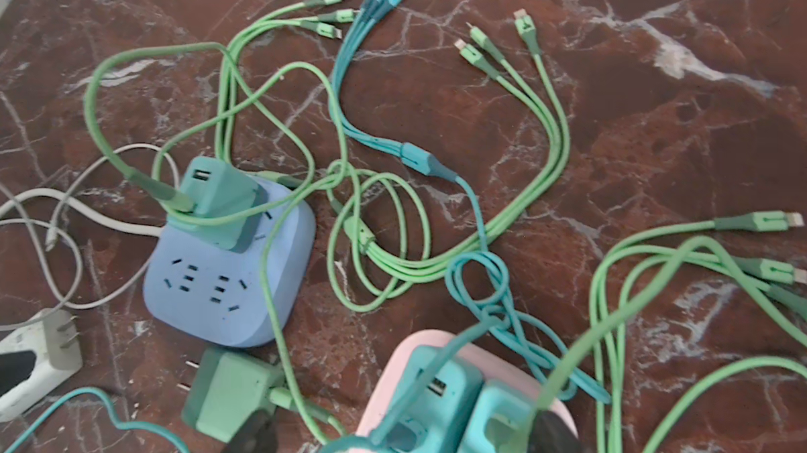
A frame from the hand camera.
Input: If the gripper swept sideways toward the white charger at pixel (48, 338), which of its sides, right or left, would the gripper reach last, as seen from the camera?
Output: Left
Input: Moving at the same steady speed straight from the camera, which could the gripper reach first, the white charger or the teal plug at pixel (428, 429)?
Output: The teal plug
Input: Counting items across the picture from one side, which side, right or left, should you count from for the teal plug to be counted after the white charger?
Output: Left
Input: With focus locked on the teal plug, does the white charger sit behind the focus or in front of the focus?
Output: Behind the focus
